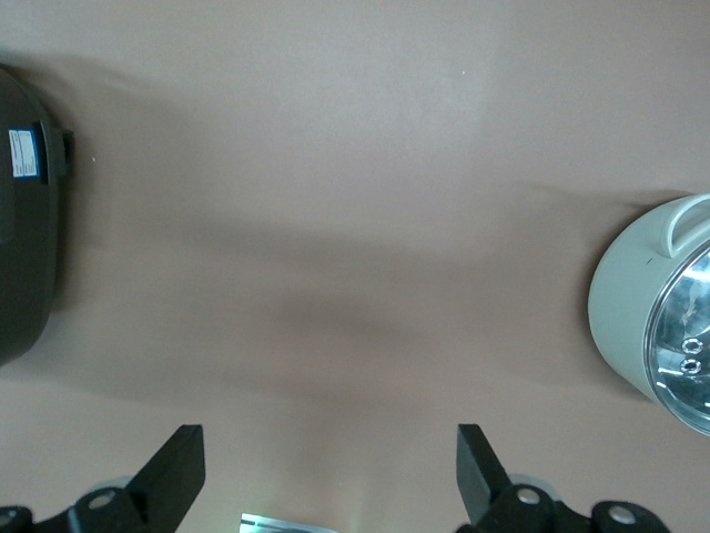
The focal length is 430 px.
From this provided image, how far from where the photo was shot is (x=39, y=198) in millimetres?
449

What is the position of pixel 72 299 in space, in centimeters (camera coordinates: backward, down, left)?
(-55.1, 3.6, 37.0)

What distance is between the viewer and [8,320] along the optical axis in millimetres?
443

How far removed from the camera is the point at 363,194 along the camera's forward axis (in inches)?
20.12

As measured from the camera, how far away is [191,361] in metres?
0.57

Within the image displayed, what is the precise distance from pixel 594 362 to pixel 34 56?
76.7 centimetres

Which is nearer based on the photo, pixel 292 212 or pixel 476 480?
pixel 476 480

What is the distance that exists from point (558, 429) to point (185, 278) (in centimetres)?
53.5

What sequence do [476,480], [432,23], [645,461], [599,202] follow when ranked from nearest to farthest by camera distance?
[476,480]
[432,23]
[599,202]
[645,461]

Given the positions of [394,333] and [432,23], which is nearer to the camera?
[432,23]

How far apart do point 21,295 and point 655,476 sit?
833 millimetres

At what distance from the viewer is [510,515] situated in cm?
9.7

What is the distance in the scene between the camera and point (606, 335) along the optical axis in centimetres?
49.0

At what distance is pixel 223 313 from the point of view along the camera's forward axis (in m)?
0.55

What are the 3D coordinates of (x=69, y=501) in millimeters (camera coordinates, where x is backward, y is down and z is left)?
(-630, 340, 427)

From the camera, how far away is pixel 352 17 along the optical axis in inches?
18.29

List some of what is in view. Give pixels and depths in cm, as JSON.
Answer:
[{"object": "pot", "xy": [655, 317], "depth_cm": 41.2}]

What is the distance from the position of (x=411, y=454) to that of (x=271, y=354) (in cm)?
24.0
